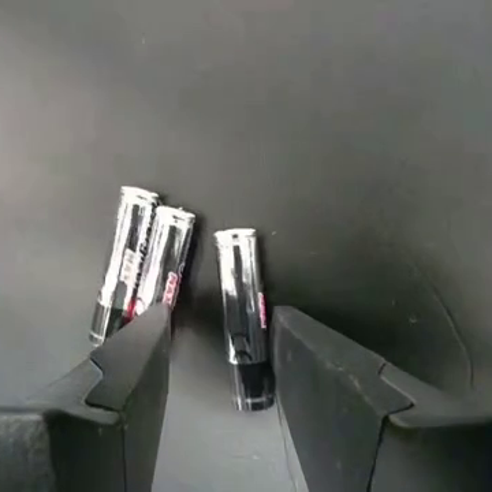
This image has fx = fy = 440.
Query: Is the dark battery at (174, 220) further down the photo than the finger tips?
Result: Nope
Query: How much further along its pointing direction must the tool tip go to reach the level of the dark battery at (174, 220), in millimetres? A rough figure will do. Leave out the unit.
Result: 12
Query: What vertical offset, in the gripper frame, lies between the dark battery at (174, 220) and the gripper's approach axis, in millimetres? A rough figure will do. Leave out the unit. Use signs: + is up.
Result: 24
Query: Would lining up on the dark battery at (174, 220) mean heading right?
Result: Nope
